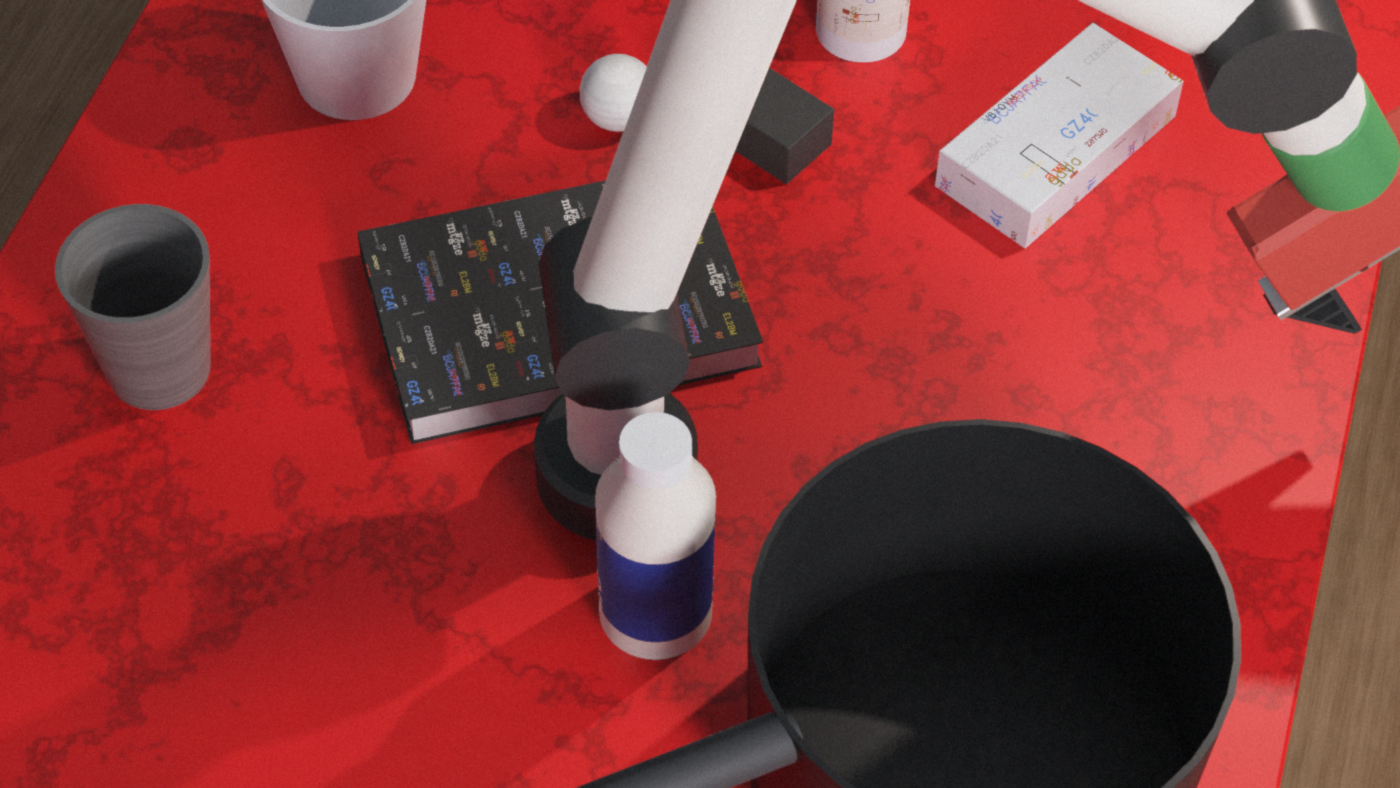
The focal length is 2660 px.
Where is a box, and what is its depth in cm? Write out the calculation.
Pixel: (1058, 134)
Edge pixels: (1017, 86), (1101, 180)
Span in pixels = √((1101 - 1017)² + (180 - 86)²) = 126 px
Physical span ≈ 6.5 cm
Distance from the camera = focal length · physical span / span in pixels = 2660 · 6.5 / 126 = 137.2 cm
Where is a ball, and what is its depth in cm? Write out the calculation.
Pixel: (611, 90)
Edge pixels: (596, 124), (620, 54)
Span in pixels = √((620 - 596)² + (124 - 54)²) = 74 px
Physical span ≈ 3.8 cm
Distance from the camera = focal length · physical span / span in pixels = 2660 · 3.8 / 74 = 136.6 cm
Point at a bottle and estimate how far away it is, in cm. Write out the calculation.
Pixel: (655, 541)
Edge pixels: (597, 536), (714, 536)
Span in pixels = 714 - 597 = 117 px
Physical span ≈ 5.0 cm
Distance from the camera = focal length · physical span / span in pixels = 2660 · 5.0 / 117 = 113.7 cm
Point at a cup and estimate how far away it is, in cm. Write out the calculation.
Pixel: (136, 282)
Edge pixels: (131, 204), (133, 406)
Span in pixels = √((133 - 131)² + (406 - 204)²) = 202 px
Physical span ≈ 9.7 cm
Distance from the camera = focal length · physical span / span in pixels = 2660 · 9.7 / 202 = 127.7 cm
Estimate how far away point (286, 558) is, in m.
1.227
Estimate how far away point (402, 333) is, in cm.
127.9
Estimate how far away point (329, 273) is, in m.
1.327
